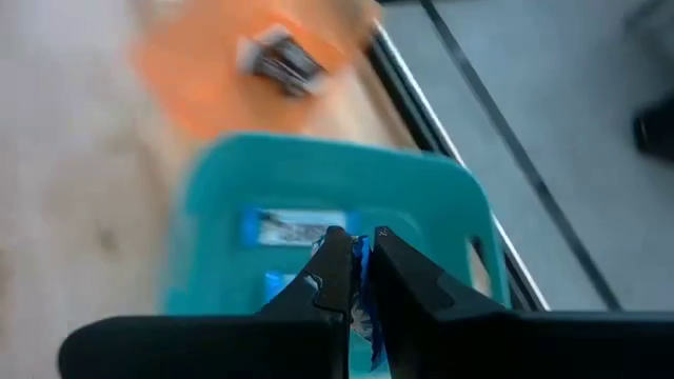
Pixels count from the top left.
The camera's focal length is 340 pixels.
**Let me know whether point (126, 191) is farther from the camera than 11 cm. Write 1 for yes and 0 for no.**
1

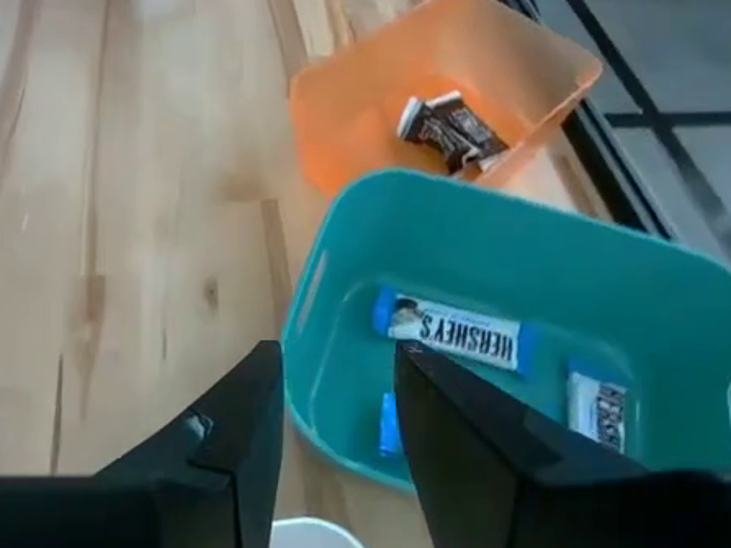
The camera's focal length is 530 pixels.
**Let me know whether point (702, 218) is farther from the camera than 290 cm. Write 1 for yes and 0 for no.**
0

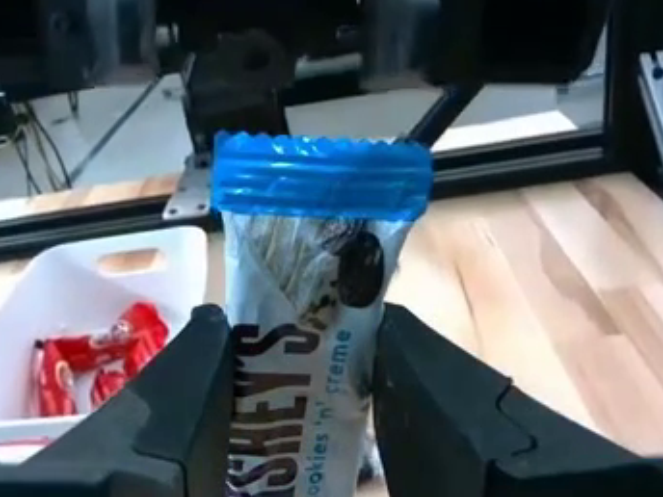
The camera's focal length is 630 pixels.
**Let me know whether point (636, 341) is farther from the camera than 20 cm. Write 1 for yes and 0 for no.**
1

